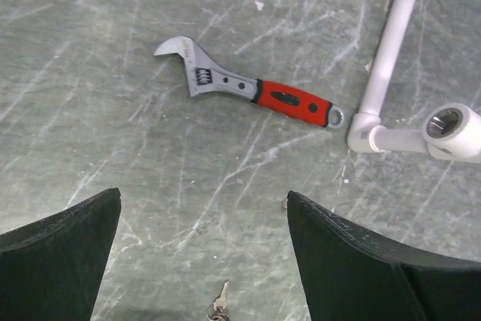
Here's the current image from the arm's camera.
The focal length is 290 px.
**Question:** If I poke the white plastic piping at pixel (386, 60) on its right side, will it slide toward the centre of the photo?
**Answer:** yes

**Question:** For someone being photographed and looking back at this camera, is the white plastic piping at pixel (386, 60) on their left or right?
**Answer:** left

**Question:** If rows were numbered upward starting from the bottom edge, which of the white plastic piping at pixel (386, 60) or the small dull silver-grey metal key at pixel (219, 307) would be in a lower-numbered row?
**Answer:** the small dull silver-grey metal key

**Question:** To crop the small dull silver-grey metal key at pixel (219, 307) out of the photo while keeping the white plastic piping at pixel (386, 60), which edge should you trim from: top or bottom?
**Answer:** bottom

